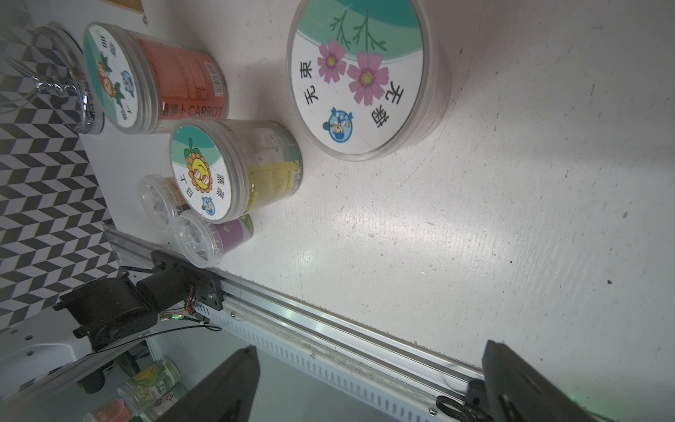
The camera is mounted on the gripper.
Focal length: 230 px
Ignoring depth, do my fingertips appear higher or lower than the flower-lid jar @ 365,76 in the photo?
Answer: The fingertips are lower in the photo.
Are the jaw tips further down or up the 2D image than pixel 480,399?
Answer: In the 2D image, the jaw tips appear further up.
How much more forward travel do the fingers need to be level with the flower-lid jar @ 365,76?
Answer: I'd say 7.2 centimetres.
